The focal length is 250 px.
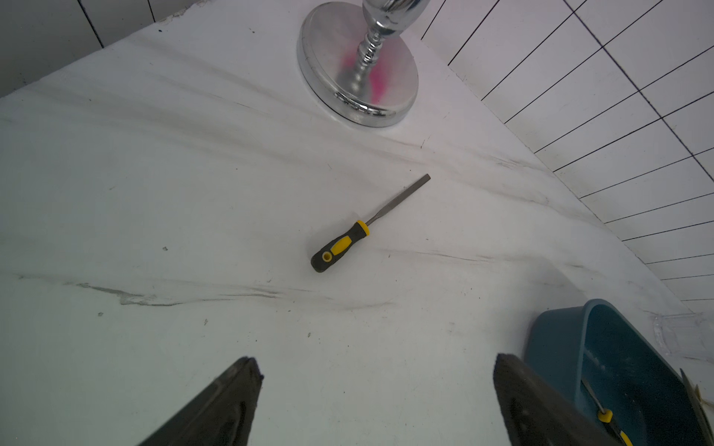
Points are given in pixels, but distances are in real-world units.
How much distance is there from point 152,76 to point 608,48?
505 millimetres

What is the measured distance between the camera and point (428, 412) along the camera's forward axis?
0.740ft

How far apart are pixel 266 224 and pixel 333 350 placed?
112 millimetres

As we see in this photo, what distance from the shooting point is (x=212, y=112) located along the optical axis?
0.216 metres

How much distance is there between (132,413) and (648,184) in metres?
0.662

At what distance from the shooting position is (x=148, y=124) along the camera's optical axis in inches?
7.56

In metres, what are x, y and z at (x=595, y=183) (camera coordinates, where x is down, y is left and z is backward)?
(-0.065, -0.399, -0.434)

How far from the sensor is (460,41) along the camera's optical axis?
0.382 m

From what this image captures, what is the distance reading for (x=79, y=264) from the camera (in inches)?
6.08

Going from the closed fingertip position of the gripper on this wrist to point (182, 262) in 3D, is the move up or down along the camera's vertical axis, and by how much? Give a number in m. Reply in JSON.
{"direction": "up", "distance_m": 0.024}

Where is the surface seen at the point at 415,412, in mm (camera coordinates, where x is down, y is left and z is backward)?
(156, -43, -220)

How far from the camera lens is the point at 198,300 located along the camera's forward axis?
175 millimetres

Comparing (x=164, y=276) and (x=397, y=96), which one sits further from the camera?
(x=397, y=96)

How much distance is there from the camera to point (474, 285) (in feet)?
0.959

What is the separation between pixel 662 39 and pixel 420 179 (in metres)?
0.323

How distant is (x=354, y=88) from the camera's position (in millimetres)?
270

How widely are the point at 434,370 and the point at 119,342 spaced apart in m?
0.242

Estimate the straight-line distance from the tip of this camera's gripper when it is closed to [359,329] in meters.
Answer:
0.129

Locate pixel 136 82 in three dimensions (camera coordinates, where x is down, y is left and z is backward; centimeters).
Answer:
(-10.4, 18.1, -19.7)

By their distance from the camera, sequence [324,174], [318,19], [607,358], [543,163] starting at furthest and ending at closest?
[543,163] → [607,358] → [318,19] → [324,174]

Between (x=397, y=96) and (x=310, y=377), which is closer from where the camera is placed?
(x=310, y=377)

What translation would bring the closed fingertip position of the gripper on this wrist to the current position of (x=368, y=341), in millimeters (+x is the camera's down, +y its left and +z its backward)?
(47, -2, -125)

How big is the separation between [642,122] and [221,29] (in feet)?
1.774

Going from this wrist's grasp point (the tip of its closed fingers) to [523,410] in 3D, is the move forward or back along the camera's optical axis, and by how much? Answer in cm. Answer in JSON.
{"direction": "back", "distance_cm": 1.9}

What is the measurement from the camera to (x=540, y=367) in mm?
269

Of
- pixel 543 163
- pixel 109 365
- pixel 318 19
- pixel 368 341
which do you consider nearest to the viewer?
pixel 109 365
